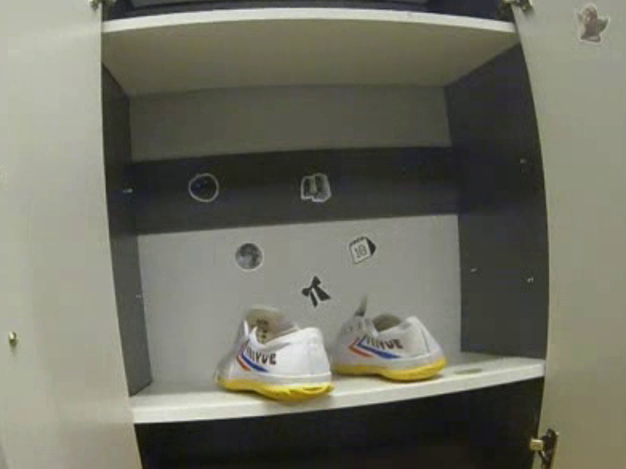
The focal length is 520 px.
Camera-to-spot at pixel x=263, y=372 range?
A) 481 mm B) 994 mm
A

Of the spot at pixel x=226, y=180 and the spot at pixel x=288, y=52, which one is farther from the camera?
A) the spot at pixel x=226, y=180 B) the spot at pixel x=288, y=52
A

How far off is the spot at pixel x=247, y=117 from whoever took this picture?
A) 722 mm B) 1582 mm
A

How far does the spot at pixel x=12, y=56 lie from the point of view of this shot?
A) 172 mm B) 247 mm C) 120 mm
B

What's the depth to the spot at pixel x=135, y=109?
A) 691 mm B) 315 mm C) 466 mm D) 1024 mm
A

